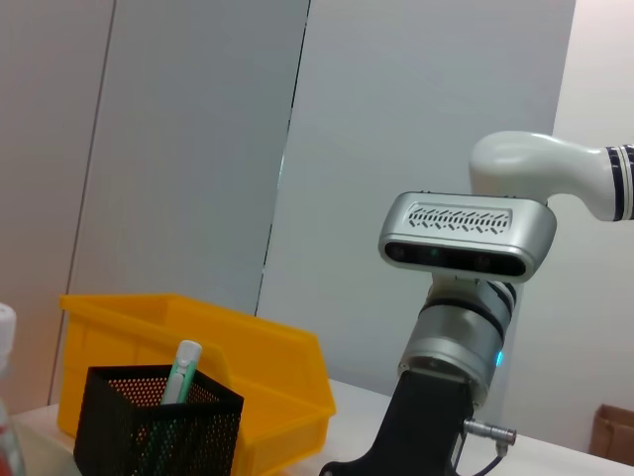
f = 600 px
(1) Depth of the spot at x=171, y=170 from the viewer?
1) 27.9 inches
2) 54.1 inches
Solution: 1
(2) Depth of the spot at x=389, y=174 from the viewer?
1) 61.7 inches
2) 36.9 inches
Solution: 2
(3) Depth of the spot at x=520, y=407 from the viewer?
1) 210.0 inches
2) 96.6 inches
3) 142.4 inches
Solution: 2
